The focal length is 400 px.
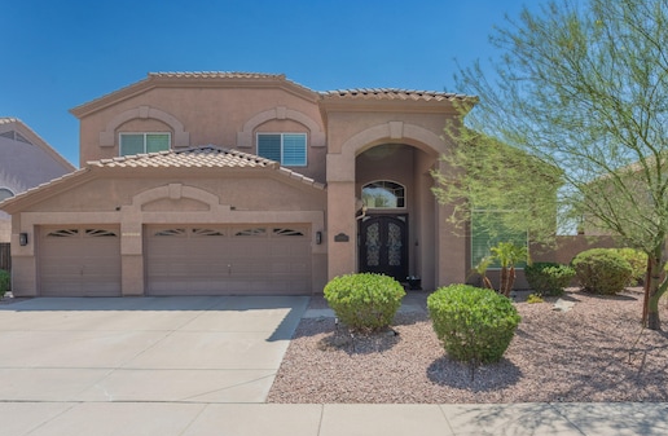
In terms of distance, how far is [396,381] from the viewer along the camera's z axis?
538 cm

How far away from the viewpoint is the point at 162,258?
12265 mm

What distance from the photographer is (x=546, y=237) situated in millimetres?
7632

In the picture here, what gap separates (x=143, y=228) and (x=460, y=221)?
9259mm

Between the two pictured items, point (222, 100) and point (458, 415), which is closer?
point (458, 415)

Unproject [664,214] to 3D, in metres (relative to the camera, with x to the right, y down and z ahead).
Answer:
(4.64, -0.06, 5.84)

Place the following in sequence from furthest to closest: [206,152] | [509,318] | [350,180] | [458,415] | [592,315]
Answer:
1. [206,152]
2. [350,180]
3. [592,315]
4. [509,318]
5. [458,415]

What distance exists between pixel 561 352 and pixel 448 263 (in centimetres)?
449

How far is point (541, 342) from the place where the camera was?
22.5 feet

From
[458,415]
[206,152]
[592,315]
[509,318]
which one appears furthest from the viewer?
[206,152]

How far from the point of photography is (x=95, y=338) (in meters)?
7.64

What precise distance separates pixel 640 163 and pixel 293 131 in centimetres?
1165

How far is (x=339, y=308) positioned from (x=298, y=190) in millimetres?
5884

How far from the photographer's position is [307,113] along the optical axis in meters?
16.0

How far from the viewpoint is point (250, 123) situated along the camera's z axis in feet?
51.9

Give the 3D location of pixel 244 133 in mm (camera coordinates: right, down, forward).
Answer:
(-3559, -3319, 15714)

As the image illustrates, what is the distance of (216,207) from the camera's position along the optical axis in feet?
39.6

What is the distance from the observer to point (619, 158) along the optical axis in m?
6.43

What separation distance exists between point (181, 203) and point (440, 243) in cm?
766

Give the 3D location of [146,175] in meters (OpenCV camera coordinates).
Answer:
(-5.73, -1.32, 12.13)

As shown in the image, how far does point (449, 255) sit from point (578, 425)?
21.5 ft

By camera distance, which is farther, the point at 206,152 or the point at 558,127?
the point at 206,152

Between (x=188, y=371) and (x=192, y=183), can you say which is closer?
(x=188, y=371)
